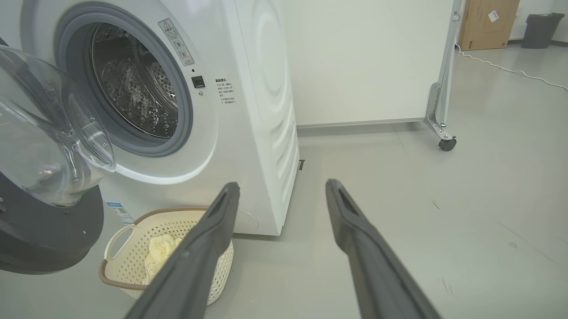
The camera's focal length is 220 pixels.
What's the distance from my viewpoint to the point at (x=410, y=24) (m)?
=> 0.827 m
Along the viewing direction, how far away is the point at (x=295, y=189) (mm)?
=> 827 mm
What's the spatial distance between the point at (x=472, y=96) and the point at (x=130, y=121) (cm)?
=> 171.7 cm
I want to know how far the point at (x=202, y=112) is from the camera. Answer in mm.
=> 461 mm
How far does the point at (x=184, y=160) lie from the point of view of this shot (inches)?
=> 21.7 in
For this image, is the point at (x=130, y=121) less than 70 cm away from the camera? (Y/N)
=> Y
